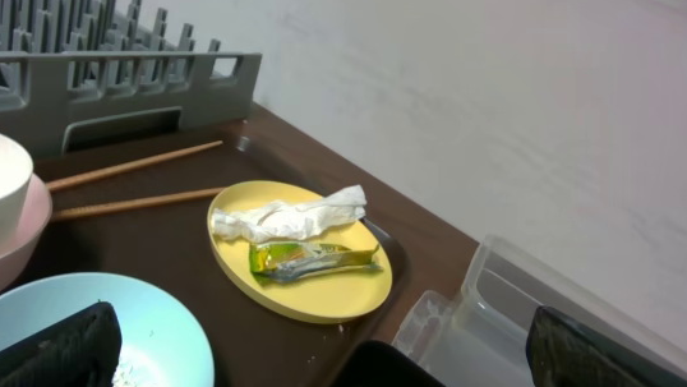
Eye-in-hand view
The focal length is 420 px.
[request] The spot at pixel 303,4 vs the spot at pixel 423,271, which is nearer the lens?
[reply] The spot at pixel 423,271
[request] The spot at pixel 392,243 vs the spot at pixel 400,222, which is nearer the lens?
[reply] The spot at pixel 392,243
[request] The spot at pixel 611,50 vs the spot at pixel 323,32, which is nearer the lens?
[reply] The spot at pixel 611,50
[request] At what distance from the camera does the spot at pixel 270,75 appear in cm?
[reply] 67.3 centimeters
